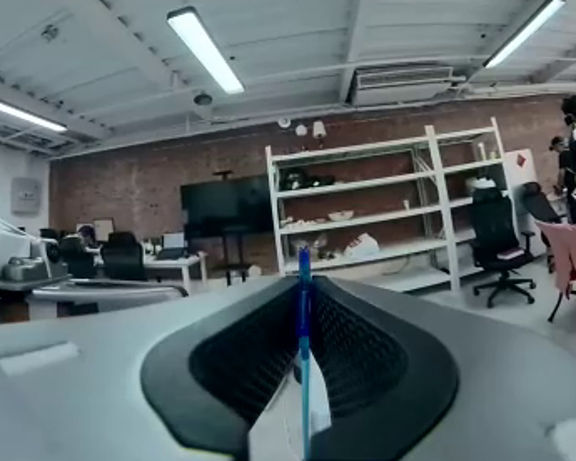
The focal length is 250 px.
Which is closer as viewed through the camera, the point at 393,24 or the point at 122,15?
the point at 122,15

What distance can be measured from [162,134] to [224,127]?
3.294ft

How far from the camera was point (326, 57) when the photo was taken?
7.492ft

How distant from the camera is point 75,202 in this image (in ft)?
12.84

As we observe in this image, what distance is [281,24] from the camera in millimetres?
1688

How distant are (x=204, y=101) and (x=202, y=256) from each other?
2.02 m

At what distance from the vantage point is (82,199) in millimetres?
3885

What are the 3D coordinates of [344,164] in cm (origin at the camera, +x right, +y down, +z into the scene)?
(76.4, -86.8, 324.9)

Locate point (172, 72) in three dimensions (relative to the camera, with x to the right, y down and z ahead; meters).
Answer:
(-1.299, -1.624, 2.255)

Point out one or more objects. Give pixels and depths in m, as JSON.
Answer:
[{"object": "brick wall", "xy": [161, 182], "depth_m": 3.638}]

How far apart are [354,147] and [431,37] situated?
1.52 metres

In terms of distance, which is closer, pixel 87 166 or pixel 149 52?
pixel 149 52

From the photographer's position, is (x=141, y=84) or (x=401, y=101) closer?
(x=141, y=84)

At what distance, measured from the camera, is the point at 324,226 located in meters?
2.79

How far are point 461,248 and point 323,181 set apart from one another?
2.16 m

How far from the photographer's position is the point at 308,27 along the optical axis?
1.75 meters

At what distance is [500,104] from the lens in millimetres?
2854

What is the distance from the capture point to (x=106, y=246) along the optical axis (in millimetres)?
2614
